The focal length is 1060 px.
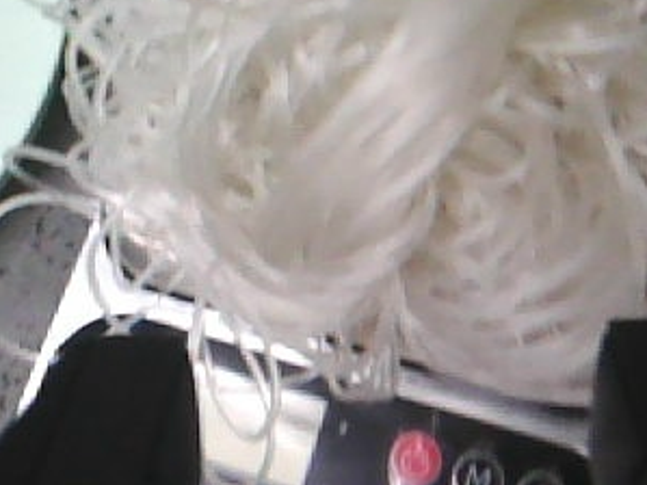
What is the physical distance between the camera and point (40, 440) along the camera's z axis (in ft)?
0.304

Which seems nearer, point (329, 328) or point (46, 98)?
point (329, 328)

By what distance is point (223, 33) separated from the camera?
20.7cm

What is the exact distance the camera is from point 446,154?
0.185 meters

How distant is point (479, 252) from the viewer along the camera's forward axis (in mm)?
194

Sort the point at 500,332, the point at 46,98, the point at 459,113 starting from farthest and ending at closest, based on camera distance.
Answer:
the point at 46,98 > the point at 500,332 > the point at 459,113

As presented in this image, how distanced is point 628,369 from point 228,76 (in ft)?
0.397

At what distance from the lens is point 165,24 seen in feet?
0.724

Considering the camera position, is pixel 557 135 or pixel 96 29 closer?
pixel 557 135

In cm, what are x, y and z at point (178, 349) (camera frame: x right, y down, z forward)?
(-1.4, 1.0, 10.6)

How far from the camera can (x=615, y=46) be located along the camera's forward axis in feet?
0.608

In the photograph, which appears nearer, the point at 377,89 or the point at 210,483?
the point at 377,89

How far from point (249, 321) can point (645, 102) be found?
3.54 inches

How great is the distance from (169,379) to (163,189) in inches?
4.80

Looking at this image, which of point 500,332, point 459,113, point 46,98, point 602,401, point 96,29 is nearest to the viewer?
point 602,401

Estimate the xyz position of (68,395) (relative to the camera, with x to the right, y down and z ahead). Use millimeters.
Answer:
(-23, 13, 99)

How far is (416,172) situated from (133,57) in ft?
0.249

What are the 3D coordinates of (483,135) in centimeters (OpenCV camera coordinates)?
(2.8, -1.9, 18.6)

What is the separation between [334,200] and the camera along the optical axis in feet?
0.637

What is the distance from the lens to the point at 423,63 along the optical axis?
0.181 meters

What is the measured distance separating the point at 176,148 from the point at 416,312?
0.189ft

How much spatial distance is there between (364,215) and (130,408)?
0.102 meters

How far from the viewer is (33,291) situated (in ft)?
0.970
